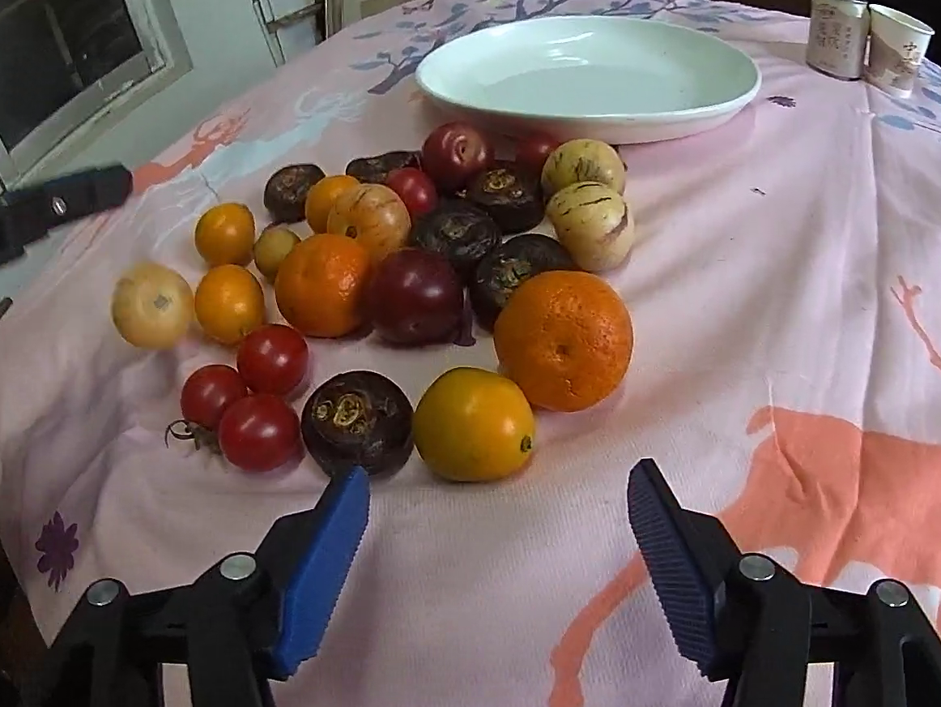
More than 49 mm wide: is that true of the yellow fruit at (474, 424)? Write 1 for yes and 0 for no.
0

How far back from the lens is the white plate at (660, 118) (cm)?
24.0

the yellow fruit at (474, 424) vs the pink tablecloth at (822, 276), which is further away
pink tablecloth

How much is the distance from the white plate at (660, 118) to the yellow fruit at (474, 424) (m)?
0.196

